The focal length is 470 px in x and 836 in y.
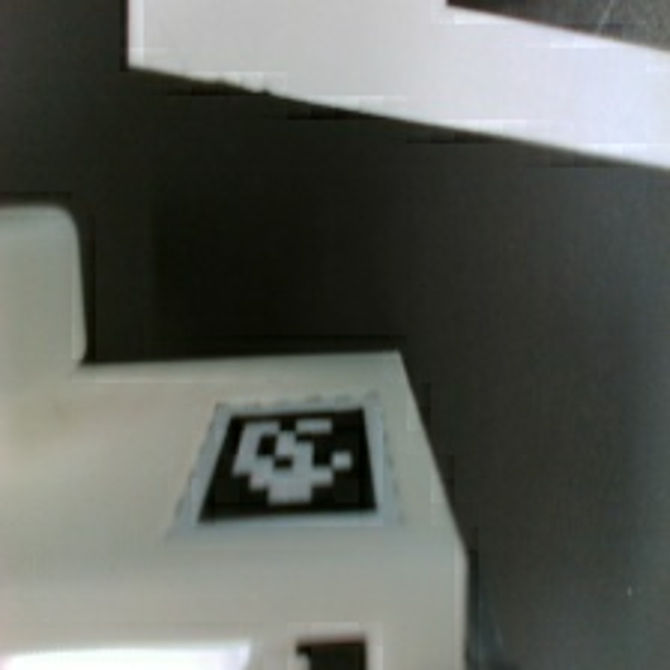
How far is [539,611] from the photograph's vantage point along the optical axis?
0.095m

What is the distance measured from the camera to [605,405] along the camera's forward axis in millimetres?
89

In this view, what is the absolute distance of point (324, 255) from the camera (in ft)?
0.277

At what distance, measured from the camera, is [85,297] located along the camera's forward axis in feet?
0.277

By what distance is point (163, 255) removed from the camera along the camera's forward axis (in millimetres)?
84

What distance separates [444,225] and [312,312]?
2.5cm

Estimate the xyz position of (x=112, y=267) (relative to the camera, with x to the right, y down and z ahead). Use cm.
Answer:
(-4.0, -0.6, 8.4)

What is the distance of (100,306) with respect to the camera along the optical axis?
0.278ft

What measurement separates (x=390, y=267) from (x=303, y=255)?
16mm

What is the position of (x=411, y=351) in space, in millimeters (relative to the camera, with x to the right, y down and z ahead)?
(13, 2, 87)

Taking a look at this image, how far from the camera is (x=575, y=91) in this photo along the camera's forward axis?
0.082 meters

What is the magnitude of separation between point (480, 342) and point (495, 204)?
0.014m

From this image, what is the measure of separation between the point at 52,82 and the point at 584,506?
106mm

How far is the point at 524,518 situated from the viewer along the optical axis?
9.2cm

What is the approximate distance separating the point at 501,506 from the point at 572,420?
1.6 cm

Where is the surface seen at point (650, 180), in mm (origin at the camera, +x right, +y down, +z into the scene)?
(55, -15, 84)

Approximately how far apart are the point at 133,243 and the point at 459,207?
58mm

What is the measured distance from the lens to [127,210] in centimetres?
8.2
